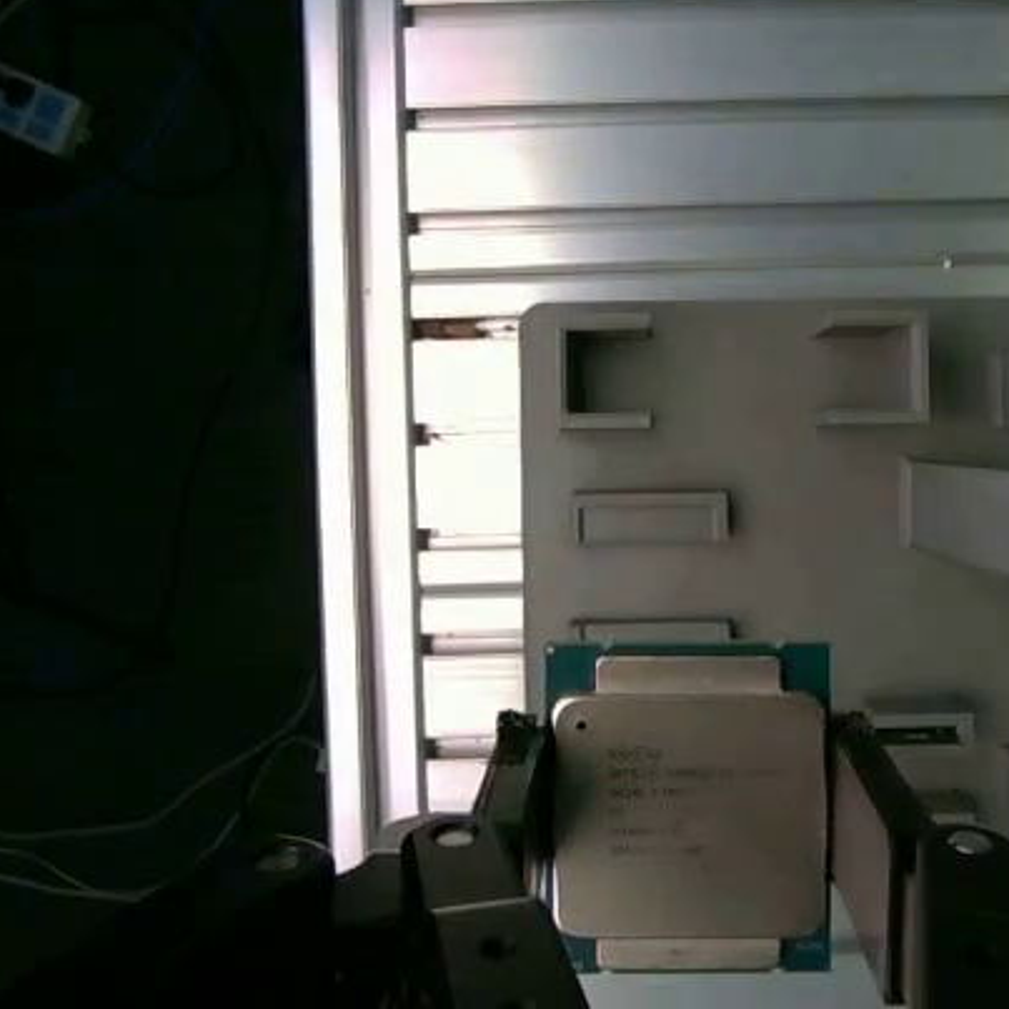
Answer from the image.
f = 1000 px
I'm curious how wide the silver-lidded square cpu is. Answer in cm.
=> around 4.1 centimeters
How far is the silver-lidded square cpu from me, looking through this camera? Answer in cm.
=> around 15.0 centimeters
